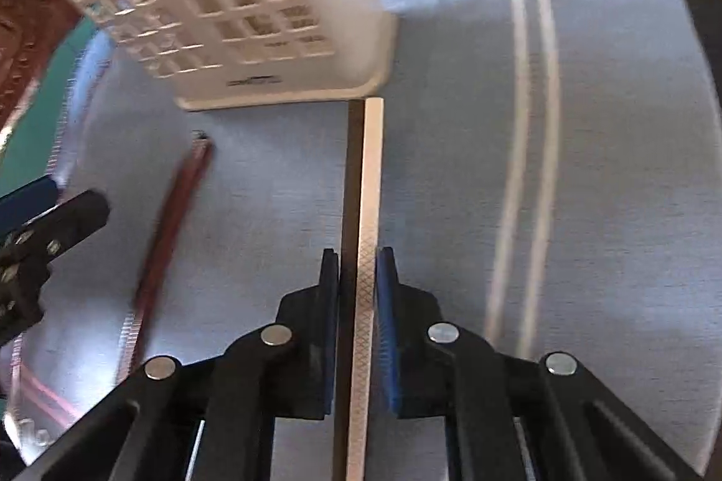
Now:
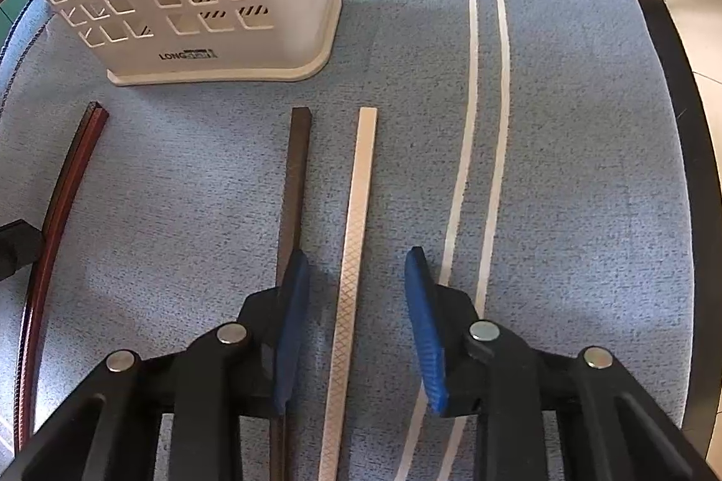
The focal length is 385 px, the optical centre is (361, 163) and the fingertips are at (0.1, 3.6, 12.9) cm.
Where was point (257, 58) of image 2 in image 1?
[320, 80]
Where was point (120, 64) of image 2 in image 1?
[190, 92]
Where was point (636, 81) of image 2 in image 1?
[682, 81]
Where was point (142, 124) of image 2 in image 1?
[217, 146]
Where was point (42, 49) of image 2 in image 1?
[110, 82]
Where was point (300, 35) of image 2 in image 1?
[358, 57]
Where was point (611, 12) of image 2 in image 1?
[655, 10]
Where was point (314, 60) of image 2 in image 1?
[373, 78]
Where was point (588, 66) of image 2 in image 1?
[634, 68]
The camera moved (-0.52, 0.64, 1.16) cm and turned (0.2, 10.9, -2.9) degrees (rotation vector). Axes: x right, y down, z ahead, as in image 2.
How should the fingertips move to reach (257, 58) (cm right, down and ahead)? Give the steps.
Same point in image 1: (320, 80)
Lens distortion: too large to triangulate
Estimated depth ≈ 16.2 cm
Right of the camera ≈ -4.6 cm
Down from the camera ≈ -4.7 cm
From the fingertips = (right, down, depth) − fingertips = (-4.6, -4.7, 16.2) − (0.1, 3.6, 12.9) = (-4.7, -8.3, 3.3) cm
If I closed now, would that point be between the fingertips? no
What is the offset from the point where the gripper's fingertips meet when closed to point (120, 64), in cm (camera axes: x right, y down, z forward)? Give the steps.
Same point in image 1: (190, 92)
Lens distortion: too large to triangulate
Estimated depth ≈ 17.2 cm
Right of the camera ≈ -12.9 cm
Down from the camera ≈ -5.3 cm
From the fingertips = (right, down, depth) − fingertips = (-12.9, -5.3, 17.2) − (0.1, 3.6, 12.9) = (-13.0, -8.9, 4.3) cm
If I closed now, would that point be between the fingertips? no
